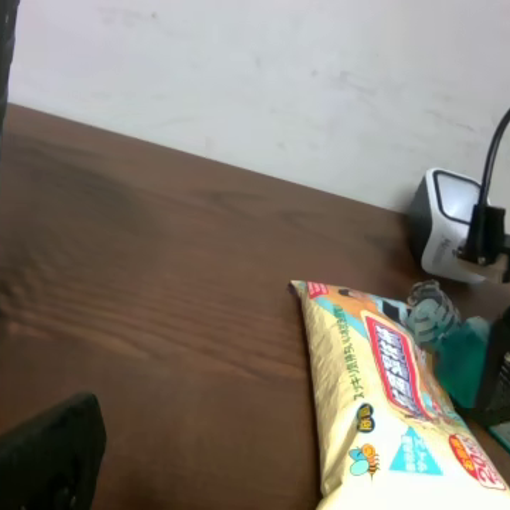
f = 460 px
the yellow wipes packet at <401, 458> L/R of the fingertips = Right.
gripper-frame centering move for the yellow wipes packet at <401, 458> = Right 1.8 in / down 5.4 in.
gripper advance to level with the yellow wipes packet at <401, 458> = 4.2 in.
